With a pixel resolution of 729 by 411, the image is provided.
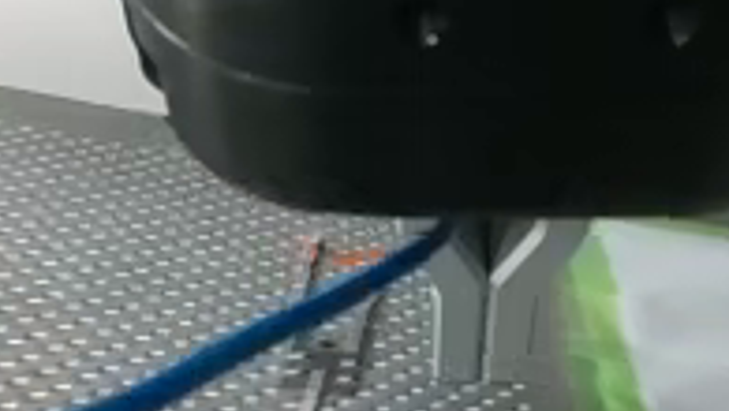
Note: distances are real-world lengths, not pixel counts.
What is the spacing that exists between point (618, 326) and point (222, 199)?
10.74 inches

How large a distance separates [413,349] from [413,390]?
1.55 inches

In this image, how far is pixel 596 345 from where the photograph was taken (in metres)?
0.690

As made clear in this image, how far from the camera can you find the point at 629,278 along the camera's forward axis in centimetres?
78.3

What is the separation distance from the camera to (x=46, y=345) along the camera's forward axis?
58.0 centimetres

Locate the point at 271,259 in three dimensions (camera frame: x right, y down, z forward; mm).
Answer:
(-58, 34, 704)

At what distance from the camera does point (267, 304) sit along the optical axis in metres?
0.656

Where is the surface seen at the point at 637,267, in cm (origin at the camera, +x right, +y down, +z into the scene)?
(19.4, 4.4, 80.3)

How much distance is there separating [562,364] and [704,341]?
125mm

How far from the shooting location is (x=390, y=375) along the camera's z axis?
0.615 meters

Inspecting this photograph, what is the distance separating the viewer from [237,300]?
0.652m

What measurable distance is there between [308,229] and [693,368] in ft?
0.857

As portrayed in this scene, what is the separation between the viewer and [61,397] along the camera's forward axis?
1.787 ft

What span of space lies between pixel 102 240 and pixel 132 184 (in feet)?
0.263

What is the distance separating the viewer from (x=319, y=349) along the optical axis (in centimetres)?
41.0

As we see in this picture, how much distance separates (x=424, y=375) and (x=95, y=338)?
6.98 inches

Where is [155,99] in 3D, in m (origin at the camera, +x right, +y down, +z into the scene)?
(-0.243, -0.123, 1.342)

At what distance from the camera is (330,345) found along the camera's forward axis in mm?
416
